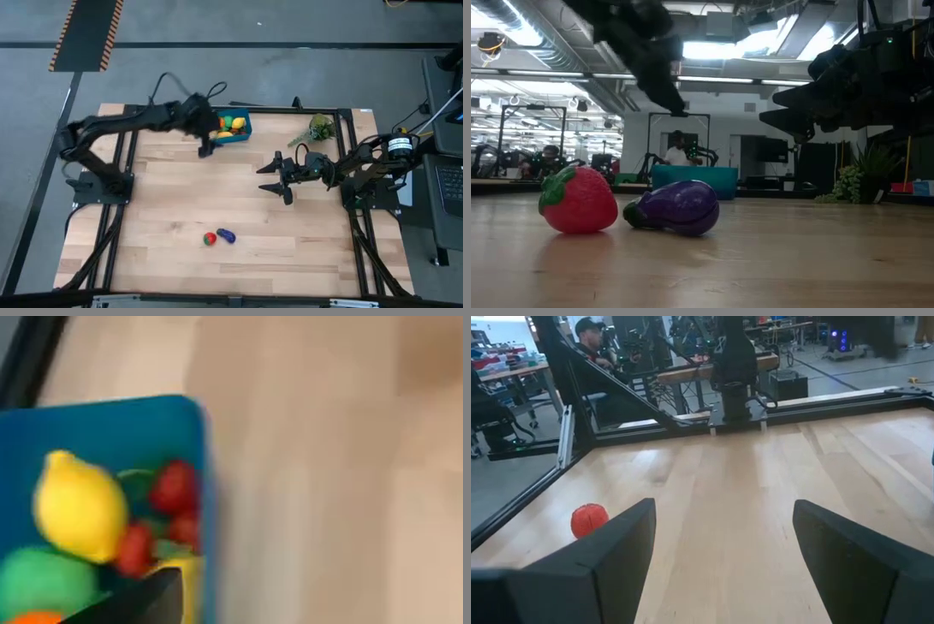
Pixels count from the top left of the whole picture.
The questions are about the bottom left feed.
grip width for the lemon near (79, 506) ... 4.9 cm.
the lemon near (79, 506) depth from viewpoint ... 24.6 cm.
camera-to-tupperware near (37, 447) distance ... 26.8 cm.
